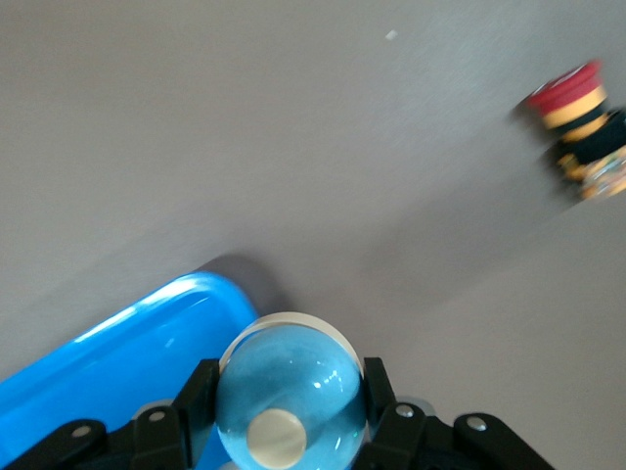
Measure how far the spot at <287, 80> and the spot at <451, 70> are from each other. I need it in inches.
4.4 in

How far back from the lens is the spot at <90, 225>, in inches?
11.5 in

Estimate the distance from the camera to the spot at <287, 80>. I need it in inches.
10.4 in

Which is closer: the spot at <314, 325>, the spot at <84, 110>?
The spot at <314, 325>

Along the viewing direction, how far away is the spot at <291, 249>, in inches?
11.0 in

